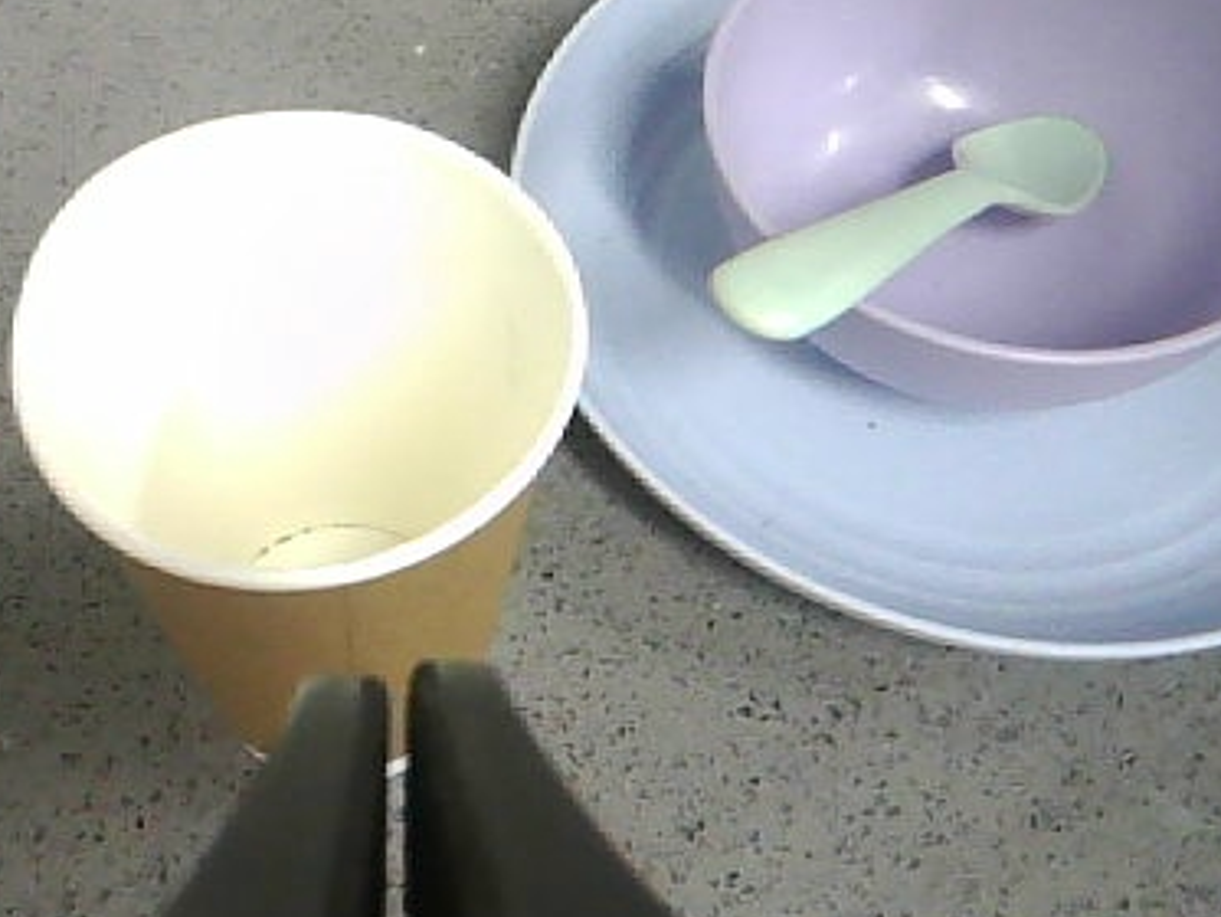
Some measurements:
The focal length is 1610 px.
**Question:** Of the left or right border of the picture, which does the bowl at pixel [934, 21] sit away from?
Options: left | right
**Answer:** left

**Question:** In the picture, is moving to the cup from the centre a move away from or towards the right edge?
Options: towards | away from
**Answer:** away from

